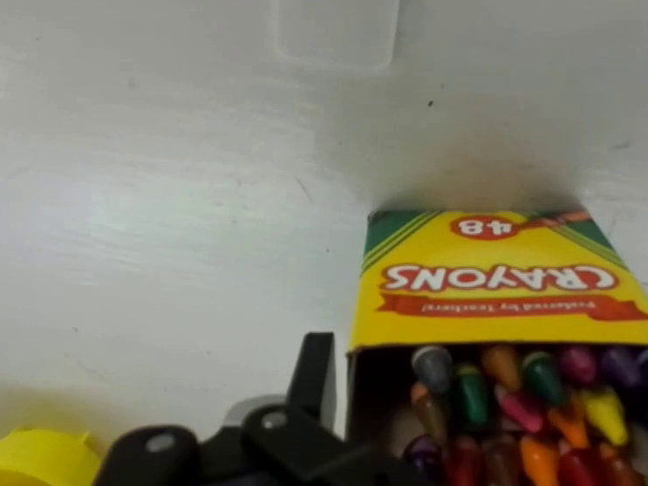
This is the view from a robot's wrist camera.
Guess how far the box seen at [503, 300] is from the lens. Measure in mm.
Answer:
about 153 mm
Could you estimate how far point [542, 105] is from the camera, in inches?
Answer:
about 7.5 in
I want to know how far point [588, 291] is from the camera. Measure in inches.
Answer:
about 6.0 in
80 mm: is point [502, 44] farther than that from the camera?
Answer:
yes
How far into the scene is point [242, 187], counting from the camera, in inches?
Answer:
about 8.5 in
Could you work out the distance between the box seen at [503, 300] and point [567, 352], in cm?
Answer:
about 2.1 cm
